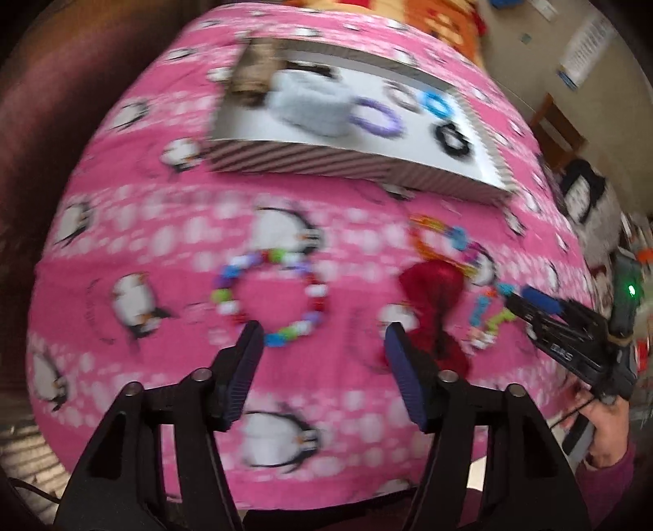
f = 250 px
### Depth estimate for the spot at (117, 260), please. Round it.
Looks like 14 cm.

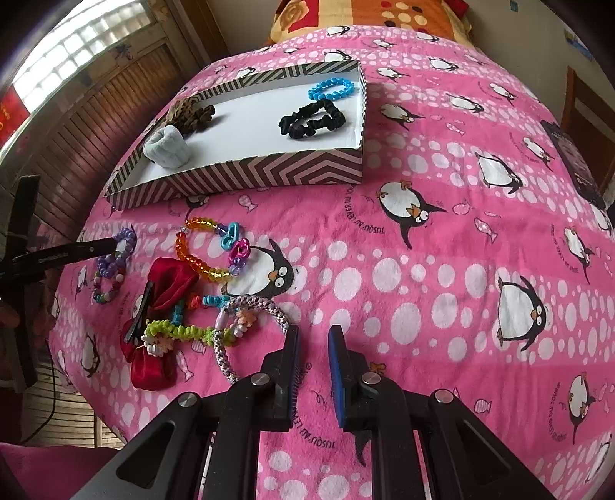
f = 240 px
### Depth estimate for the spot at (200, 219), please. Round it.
Looks like 19 cm.

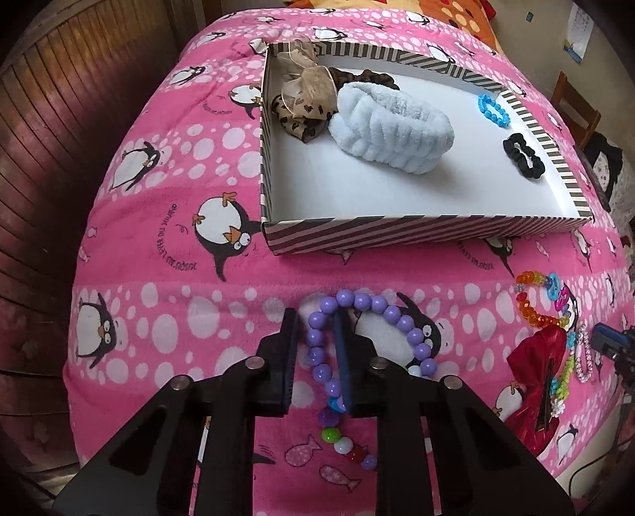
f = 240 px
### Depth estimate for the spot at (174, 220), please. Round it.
Looks like 14 cm.

